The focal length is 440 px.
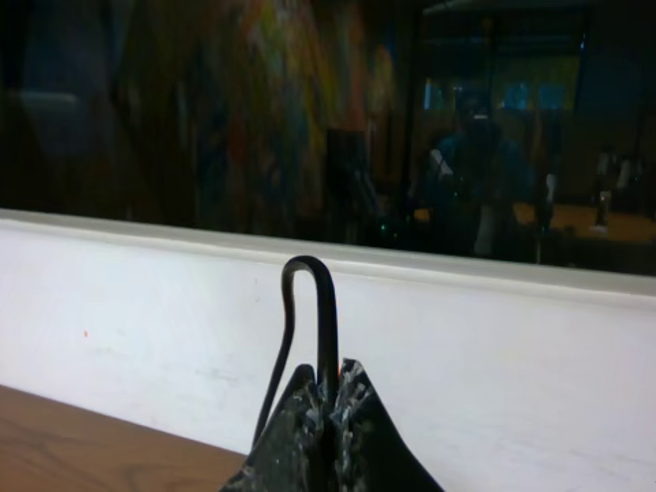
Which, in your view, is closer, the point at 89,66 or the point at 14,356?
the point at 89,66

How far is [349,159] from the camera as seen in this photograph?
722 millimetres

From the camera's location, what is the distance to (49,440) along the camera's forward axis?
2.593 ft

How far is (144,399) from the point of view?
2.685ft

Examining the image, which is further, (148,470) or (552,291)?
(148,470)

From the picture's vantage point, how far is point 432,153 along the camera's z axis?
68.2cm

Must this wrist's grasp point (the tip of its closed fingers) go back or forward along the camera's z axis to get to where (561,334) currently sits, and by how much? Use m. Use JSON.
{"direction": "forward", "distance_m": 0.452}

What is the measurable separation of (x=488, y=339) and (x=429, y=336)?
74 millimetres

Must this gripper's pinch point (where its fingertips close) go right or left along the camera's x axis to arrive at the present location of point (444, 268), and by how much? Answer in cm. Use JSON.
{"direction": "right", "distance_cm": 15.5}

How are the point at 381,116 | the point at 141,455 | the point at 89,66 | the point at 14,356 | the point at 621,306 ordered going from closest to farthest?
the point at 621,306 < the point at 381,116 < the point at 141,455 < the point at 89,66 < the point at 14,356

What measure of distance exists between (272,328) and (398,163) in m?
0.324

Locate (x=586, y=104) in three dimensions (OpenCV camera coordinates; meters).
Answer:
(0.354, -0.193, 0.606)

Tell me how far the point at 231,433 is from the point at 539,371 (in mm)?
507

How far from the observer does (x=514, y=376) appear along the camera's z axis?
1.893ft

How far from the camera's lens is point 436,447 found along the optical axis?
0.640m

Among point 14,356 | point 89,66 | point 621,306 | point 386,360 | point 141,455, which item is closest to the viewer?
point 621,306

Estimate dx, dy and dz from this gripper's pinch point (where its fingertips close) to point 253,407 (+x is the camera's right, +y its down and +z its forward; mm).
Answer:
(-122, 235, 640)

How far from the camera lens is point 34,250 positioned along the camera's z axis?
820 mm

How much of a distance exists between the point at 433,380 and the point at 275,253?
28.7 centimetres

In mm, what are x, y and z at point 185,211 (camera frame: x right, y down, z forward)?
(-272, -67, 840)

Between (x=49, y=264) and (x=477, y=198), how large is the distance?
0.766 m

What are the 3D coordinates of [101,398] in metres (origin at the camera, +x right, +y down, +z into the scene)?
(-0.443, 0.299, 0.857)

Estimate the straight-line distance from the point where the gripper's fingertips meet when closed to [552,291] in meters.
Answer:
0.520

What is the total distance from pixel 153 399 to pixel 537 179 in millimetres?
750

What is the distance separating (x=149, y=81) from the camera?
31.46 inches

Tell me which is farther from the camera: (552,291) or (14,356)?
(14,356)

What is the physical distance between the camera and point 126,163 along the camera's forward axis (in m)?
0.855
